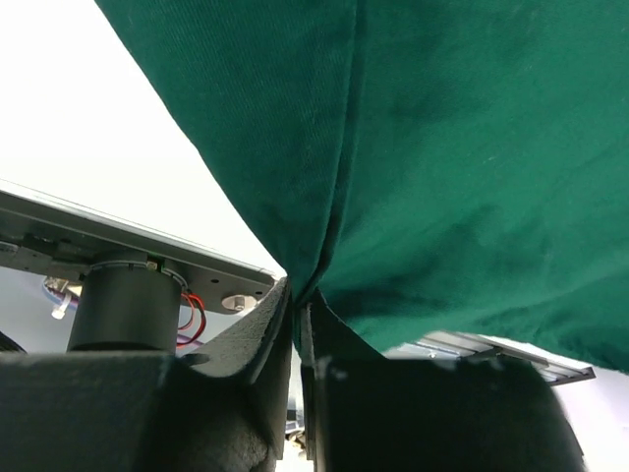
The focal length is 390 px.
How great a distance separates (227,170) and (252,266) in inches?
6.12

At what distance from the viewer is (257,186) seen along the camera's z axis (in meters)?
0.149

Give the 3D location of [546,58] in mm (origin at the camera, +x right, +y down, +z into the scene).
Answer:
(90, -70, 147)

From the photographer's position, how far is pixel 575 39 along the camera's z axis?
14.2 centimetres

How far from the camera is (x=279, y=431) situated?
110mm

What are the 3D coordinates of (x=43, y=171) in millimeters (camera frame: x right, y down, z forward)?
(-132, -34, 187)

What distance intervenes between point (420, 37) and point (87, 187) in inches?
6.81

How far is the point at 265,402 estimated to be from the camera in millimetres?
80

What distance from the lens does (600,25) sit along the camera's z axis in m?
0.138

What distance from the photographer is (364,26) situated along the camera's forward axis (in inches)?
5.02

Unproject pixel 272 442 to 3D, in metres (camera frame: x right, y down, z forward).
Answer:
(-0.010, 0.049, 0.092)

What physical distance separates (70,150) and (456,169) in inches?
7.15

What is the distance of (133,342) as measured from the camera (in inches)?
8.74

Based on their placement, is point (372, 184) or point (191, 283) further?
point (191, 283)

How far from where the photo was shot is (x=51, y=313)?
0.331 meters

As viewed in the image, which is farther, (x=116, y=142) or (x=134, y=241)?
(x=134, y=241)

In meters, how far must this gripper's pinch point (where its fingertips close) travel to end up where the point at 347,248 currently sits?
0.062

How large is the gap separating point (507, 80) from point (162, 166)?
0.519 ft

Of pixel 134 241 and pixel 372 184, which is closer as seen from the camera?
pixel 372 184

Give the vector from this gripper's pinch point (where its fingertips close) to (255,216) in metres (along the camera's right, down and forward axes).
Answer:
(-0.018, -0.026, 0.003)

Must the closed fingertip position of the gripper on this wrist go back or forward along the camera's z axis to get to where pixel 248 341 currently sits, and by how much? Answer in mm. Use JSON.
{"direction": "back", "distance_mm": 64}

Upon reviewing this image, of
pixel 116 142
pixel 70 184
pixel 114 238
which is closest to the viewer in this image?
pixel 116 142

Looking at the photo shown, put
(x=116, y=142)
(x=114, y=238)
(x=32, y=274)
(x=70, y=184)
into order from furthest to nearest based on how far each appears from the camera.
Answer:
(x=32, y=274)
(x=114, y=238)
(x=70, y=184)
(x=116, y=142)

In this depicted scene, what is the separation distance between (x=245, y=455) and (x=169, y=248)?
0.677 feet

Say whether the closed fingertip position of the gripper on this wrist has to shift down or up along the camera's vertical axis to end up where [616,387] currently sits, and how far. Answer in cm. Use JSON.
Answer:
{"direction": "down", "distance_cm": 28.3}

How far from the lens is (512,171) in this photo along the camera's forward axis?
198mm

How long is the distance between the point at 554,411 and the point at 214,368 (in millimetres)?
51
